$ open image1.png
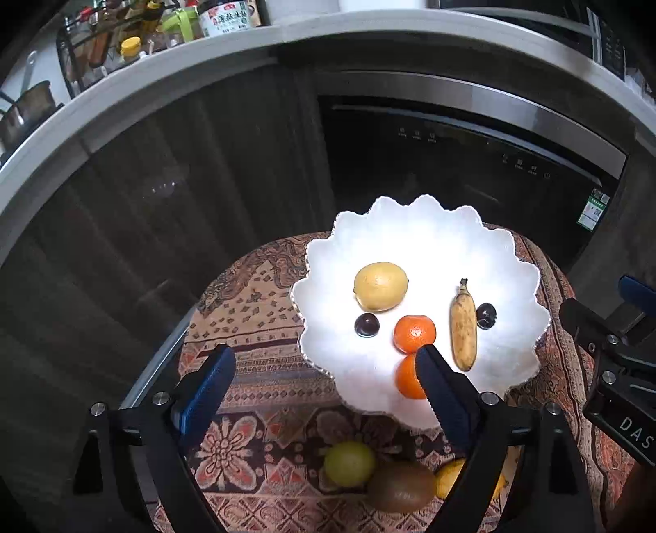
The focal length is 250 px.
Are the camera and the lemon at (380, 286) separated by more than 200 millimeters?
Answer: Yes
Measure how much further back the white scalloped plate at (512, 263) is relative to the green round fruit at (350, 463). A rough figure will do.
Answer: Around 76 millimeters
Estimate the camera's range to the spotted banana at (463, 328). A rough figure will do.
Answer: Around 236 millimeters
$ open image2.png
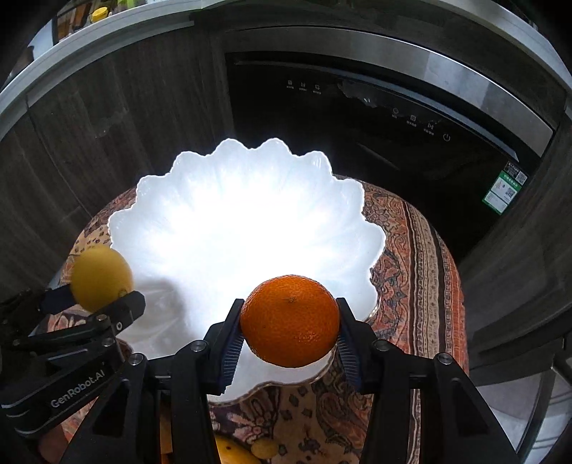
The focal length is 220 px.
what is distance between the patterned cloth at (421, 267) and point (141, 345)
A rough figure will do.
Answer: Around 304 millimeters
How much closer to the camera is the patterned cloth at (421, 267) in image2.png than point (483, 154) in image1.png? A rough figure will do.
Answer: 95 millimeters
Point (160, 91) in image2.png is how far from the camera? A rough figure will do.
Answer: Around 302 millimeters
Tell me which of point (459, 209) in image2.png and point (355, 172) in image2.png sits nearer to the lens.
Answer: Point (459, 209) in image2.png
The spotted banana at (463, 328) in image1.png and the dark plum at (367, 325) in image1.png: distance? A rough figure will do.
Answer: Around 106 millimeters
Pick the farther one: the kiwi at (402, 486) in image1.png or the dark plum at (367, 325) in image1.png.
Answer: The dark plum
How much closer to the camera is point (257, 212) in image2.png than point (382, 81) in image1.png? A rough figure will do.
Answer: 58 millimeters
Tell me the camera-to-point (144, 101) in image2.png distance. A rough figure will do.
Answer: Around 289 millimeters
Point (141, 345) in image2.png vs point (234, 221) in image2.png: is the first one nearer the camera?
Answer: Yes
